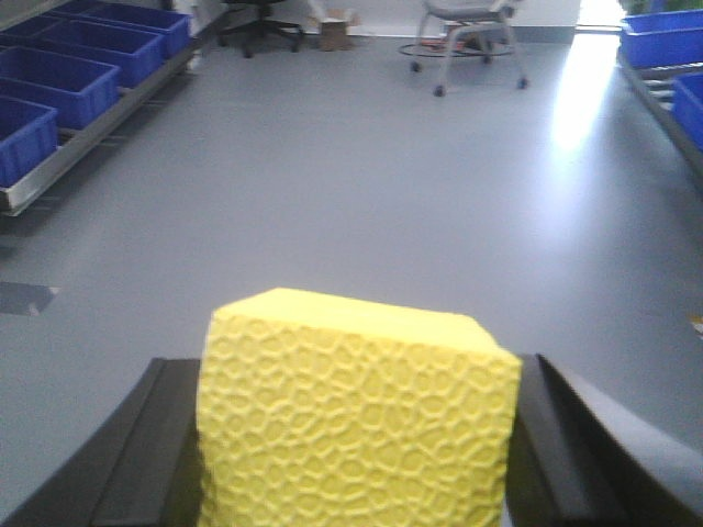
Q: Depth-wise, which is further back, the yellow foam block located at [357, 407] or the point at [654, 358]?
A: Looks like the point at [654, 358].
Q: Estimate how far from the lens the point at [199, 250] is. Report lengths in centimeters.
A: Somewhere near 190.7cm.
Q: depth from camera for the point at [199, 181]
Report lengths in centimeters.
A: Somewhere near 231.9cm.
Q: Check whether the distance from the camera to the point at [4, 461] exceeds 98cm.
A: yes
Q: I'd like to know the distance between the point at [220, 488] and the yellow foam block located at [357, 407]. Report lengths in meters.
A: Roughly 0.029m in a straight line.
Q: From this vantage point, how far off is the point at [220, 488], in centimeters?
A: Its depth is about 9.6cm.
